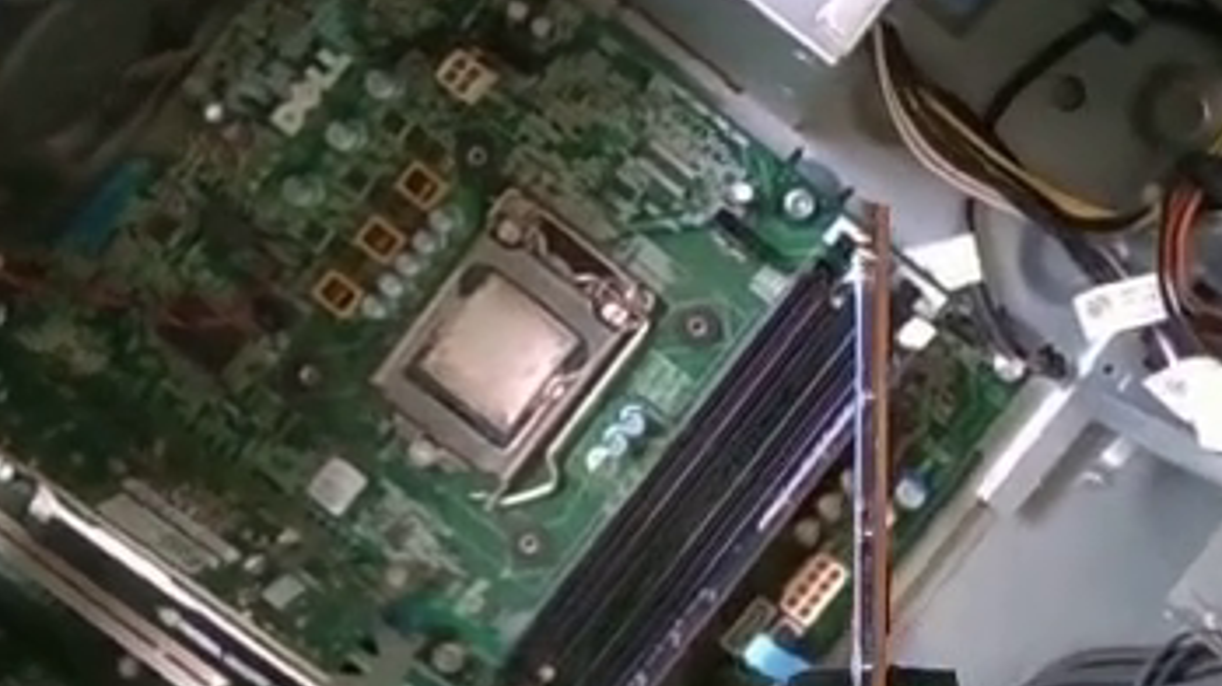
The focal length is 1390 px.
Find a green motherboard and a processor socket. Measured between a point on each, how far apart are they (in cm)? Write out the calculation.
Green motherboard: at (397, 299), depth ≈ 37.4 cm
Processor socket: at (537, 316), depth ≈ 37.1 cm
Offset across the image ≈ 3.9 cm
Depth offset = 37.4 - 37.1 = 0.3 cm
Distance = sqrt(offset across the image^2 + depth offset^2) = sqrt(3.9^2 + 0.3^2) = 3.9 cm
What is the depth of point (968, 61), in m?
0.38
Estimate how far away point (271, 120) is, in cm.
37.2
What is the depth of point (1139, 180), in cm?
38.5
